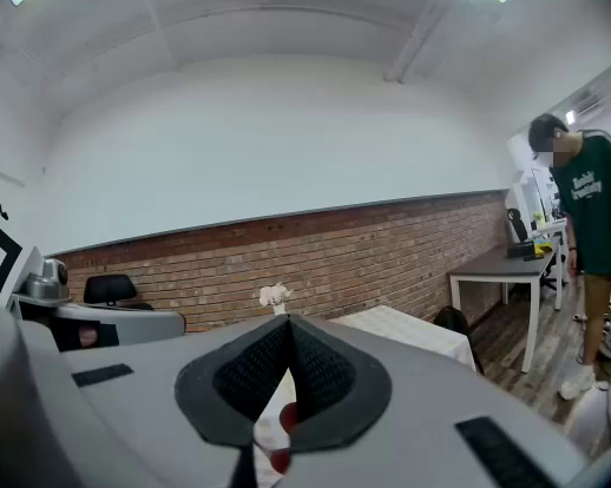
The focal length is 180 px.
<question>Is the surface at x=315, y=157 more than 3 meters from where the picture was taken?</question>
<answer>No</answer>
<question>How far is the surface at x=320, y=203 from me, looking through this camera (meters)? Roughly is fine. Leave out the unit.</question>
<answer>1.12</answer>
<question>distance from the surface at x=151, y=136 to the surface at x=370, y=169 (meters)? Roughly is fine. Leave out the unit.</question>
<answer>1.68</answer>
